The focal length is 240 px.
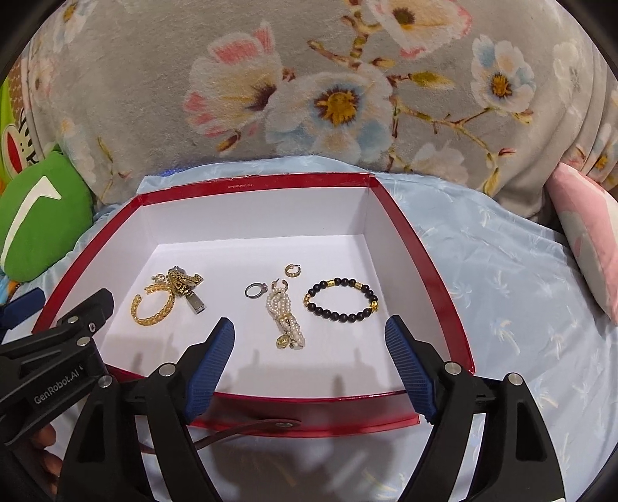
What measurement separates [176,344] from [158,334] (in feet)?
0.090

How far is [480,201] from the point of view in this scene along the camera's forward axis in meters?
0.350

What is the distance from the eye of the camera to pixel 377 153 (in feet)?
1.284

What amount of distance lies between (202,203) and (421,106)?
0.372 metres

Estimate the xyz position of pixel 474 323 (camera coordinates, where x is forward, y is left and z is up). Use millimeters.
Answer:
(207, -176, -68)

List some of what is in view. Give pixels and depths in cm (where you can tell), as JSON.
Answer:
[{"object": "small gold hoop", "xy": [292, 269]}, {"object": "black bead bracelet", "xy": [342, 299]}, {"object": "pink pillow", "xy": [591, 232]}, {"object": "grey floral blanket", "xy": [309, 77], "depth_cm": 28.5}, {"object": "light blue sheet", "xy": [522, 294]}, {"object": "silver ring", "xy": [255, 290]}]

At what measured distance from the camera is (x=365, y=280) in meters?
0.257

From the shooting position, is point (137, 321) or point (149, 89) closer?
point (137, 321)

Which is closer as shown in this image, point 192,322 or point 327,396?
point 327,396

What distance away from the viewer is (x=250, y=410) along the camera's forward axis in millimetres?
96

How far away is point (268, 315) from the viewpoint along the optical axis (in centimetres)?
22.6

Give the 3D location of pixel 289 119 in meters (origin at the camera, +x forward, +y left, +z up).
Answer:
(0.342, 0.035, 0.230)

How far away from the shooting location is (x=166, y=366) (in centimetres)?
6.8

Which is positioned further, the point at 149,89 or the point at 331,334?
the point at 149,89

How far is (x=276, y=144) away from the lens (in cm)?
38.1

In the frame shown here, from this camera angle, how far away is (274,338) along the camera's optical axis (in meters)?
0.206

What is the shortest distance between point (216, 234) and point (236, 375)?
0.203m

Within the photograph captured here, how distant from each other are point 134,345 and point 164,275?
10.6cm
